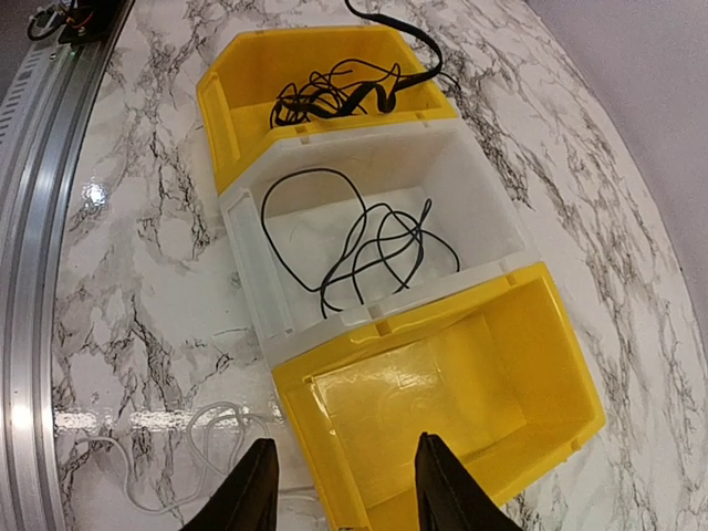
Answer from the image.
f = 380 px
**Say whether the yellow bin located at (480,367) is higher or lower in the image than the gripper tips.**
Higher.

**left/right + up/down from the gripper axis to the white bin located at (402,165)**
Right 4.4cm, up 3.1cm.

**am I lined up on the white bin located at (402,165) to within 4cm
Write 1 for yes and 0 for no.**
0

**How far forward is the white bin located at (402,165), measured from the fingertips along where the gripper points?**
~22.4cm.

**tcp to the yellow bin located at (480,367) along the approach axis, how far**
~14.6cm.

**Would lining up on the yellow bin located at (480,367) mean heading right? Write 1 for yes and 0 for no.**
1

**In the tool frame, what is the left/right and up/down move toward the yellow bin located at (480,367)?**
Right 10.3cm, down 10.2cm.

